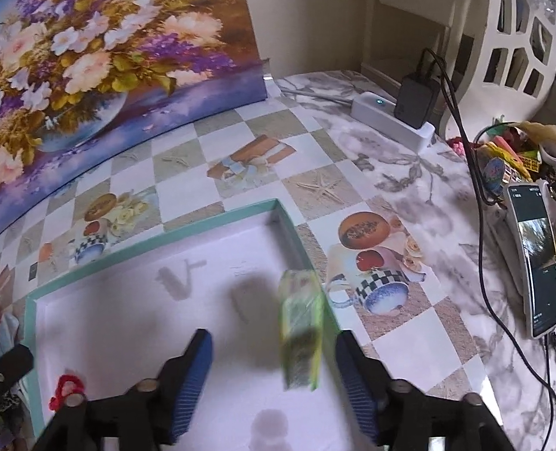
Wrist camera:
Say the depth of the spot at pixel (x=116, y=314).
203 mm.
Depth reading at the spot at pixel (x=470, y=125)?
336 mm.
Camera distance of the spot at pixel (x=247, y=145)?
319 mm.
